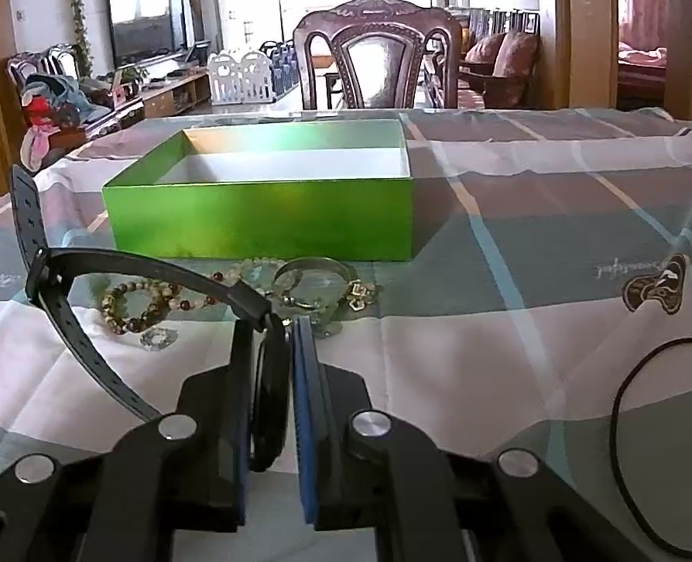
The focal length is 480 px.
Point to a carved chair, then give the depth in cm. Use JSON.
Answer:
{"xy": [379, 53], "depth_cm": 113.3}

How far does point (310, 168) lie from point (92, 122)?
3.015 meters

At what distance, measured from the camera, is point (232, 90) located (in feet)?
15.741

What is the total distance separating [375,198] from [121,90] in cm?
378.0

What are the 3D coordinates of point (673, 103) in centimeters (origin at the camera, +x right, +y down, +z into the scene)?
(238.1, -111.5, 262.4)

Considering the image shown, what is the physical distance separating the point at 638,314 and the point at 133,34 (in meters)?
5.028

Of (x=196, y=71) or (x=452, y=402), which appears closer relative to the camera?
(x=452, y=402)

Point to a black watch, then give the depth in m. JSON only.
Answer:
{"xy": [107, 262], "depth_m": 0.121}

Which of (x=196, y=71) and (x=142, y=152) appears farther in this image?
(x=196, y=71)

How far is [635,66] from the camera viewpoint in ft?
9.929

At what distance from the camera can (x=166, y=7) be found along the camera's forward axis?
4.482 metres

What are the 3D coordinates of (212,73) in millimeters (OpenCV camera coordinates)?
(-1442, -2280, 4749)

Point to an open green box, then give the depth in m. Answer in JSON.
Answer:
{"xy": [267, 212], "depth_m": 0.382}

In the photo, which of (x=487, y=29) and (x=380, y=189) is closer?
(x=380, y=189)

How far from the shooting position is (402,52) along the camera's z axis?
3.679ft

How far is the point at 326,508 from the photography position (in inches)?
2.68

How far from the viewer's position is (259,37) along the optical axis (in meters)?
5.407

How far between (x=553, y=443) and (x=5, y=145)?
358.6 centimetres

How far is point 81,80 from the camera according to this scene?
3.195 meters

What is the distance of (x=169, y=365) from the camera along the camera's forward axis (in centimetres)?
29.4
